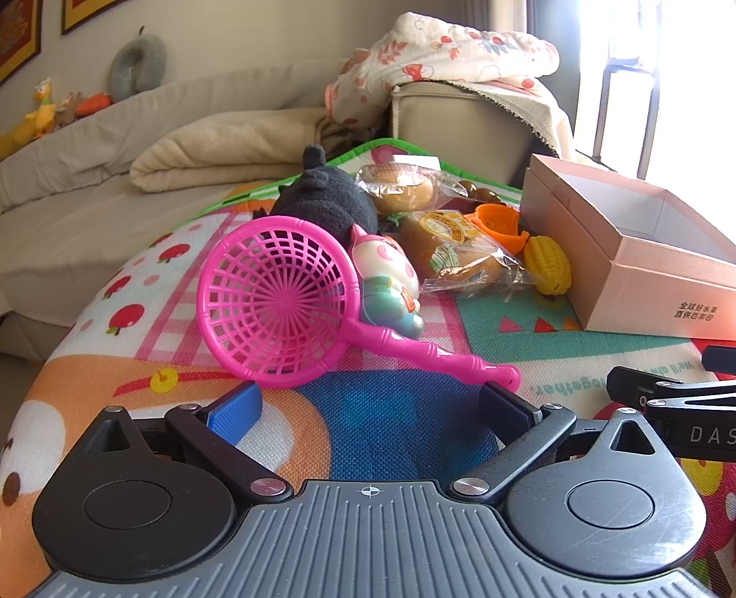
How far is the pink toy strainer near [276, 304] from where the picture was taken, in centimeters? Reply in plain English.
The estimated depth of the pink toy strainer near [276, 304] from the camera is 18.2 centimeters.

From the camera, how far is the black plush toy, in centimeters? Reply in plain English.
The range from the camera to the black plush toy is 19.6 centimeters.

